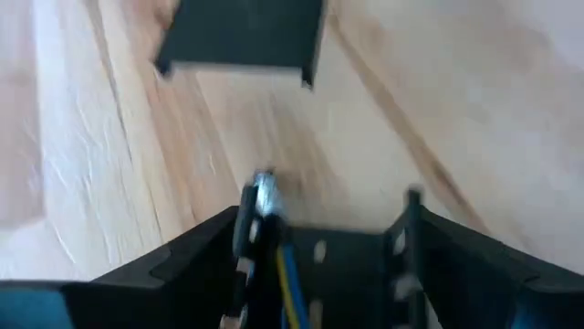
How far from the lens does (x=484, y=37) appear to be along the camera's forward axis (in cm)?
16.3

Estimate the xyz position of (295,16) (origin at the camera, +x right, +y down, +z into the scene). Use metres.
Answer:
(0.000, -0.050, 0.098)

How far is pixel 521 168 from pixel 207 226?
136 mm

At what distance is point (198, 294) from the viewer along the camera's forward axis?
69mm

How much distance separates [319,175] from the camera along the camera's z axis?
13.7 centimetres

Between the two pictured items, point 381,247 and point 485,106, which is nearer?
point 381,247

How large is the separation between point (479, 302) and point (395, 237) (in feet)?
0.155

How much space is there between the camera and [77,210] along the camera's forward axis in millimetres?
138

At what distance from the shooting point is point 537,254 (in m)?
0.116

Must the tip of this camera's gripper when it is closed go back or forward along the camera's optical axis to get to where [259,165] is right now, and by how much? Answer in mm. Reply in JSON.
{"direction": "forward", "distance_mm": 31}

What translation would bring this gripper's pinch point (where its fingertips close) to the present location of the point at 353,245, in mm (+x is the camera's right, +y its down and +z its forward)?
(14, 13, 9)

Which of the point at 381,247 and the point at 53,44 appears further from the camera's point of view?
the point at 53,44

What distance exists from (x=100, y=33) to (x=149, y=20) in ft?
0.104

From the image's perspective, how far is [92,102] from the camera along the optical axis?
0.540 feet

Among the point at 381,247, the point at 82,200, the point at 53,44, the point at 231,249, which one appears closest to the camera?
the point at 231,249

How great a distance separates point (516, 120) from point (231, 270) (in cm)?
14.6

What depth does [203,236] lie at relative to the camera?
0.255 feet

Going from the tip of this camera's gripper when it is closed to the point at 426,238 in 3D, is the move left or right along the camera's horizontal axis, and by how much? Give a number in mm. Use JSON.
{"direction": "right", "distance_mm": 30}

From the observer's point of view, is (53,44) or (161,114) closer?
(161,114)

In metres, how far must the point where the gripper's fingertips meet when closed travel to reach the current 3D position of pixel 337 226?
0.020

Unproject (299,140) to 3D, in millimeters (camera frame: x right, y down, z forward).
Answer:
(3, -13, 145)

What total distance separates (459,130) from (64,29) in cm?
24.7

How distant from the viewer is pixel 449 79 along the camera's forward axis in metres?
0.154

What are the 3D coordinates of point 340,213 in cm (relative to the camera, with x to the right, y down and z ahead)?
(2.0, 2.0, 12.9)

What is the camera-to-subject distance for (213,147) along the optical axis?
0.147 meters

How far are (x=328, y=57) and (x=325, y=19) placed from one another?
0.030m

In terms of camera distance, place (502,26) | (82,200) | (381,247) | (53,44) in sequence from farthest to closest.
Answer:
(53,44) → (502,26) → (82,200) → (381,247)
